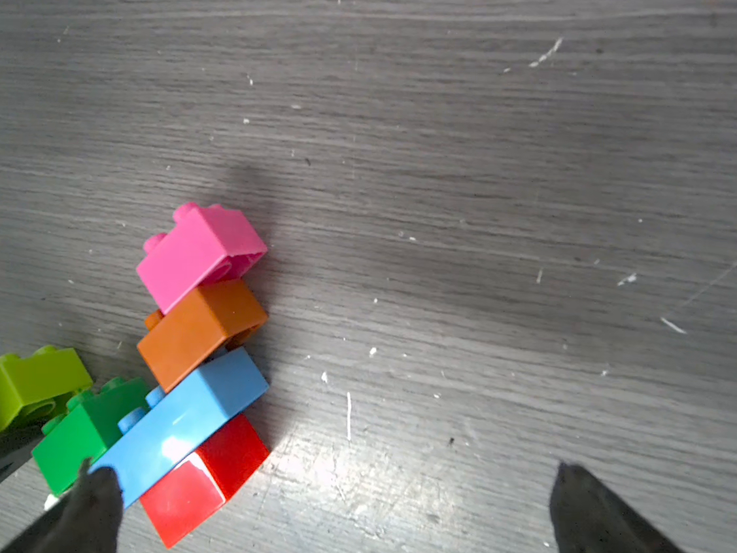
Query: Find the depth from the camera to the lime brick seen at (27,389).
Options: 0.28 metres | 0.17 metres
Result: 0.17 metres
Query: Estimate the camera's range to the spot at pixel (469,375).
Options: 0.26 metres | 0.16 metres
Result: 0.16 metres
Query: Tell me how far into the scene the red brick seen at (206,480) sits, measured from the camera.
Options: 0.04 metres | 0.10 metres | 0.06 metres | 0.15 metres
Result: 0.15 metres
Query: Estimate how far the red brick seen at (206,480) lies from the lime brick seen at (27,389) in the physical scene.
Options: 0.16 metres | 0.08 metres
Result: 0.08 metres
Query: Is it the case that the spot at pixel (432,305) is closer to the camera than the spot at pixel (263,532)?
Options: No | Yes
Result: Yes
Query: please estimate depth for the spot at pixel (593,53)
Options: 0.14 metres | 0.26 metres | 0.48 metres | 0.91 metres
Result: 0.14 metres
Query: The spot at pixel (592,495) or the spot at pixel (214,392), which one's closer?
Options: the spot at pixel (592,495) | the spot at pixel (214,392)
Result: the spot at pixel (592,495)
